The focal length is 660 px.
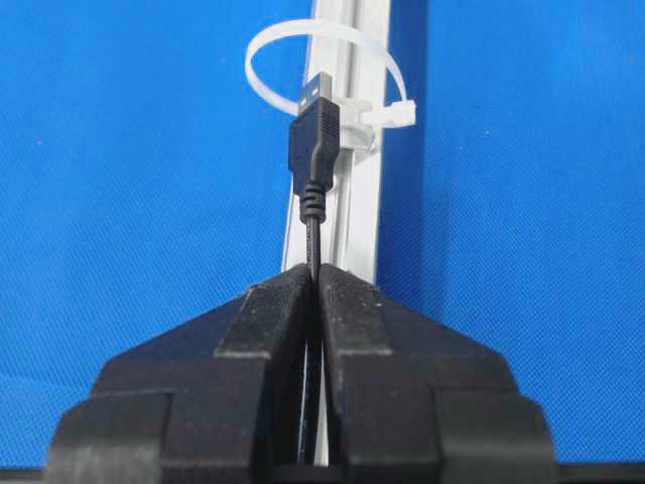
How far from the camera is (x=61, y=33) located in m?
0.265

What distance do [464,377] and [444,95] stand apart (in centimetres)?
21.1

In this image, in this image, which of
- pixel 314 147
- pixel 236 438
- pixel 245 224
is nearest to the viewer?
pixel 236 438

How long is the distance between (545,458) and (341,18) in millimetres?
213

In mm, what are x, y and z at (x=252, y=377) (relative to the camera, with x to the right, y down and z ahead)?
(-9, 17, 90)

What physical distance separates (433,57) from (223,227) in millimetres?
122

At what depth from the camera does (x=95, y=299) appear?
222 mm

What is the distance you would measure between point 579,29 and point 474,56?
5.7 centimetres

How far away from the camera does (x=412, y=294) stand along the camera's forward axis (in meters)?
0.238

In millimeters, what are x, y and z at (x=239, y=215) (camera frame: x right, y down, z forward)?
(-29, -13, 242)

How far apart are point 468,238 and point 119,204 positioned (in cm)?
13.1

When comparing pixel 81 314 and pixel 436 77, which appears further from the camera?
pixel 436 77

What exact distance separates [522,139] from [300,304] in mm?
177

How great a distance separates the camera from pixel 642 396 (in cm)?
23.3

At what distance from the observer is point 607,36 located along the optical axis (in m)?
0.303

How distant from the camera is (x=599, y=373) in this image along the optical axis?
0.235m

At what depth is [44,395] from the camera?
0.207m

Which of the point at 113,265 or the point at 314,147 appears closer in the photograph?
the point at 314,147

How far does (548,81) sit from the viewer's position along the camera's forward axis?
0.944ft

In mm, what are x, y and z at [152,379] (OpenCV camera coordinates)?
(-22, 17, 87)

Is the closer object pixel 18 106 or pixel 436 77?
pixel 18 106

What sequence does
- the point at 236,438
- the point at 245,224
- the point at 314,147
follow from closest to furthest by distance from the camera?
the point at 236,438 < the point at 314,147 < the point at 245,224

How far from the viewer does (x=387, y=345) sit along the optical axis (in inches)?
3.90
